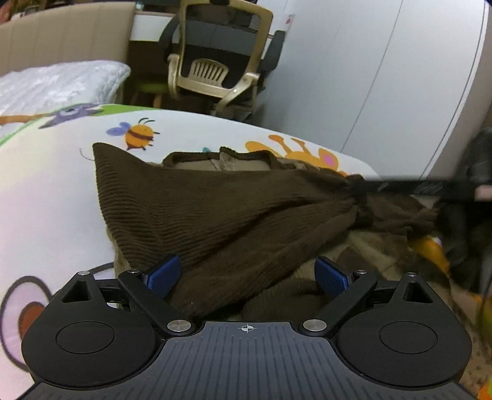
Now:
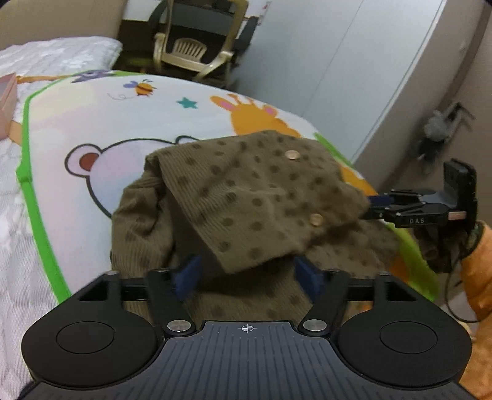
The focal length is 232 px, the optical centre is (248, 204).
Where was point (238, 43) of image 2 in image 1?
[264, 63]
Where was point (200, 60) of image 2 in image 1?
[222, 84]
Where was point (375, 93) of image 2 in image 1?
[430, 119]
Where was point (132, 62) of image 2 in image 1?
[146, 88]
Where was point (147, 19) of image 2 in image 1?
[157, 39]
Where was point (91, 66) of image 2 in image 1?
[80, 98]
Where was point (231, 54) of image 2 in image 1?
[257, 76]
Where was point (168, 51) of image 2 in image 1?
[184, 75]
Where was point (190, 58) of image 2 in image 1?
[209, 81]
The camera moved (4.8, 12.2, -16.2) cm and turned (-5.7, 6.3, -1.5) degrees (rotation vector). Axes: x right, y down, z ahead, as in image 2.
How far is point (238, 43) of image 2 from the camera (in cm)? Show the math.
Match in image 1: (264, 63)
Lens distortion: too large to triangulate
Estimated depth: about 100.7 cm
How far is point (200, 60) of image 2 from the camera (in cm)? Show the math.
Match in image 1: (222, 84)
Lens distortion: too large to triangulate
Estimated depth: about 112.0 cm
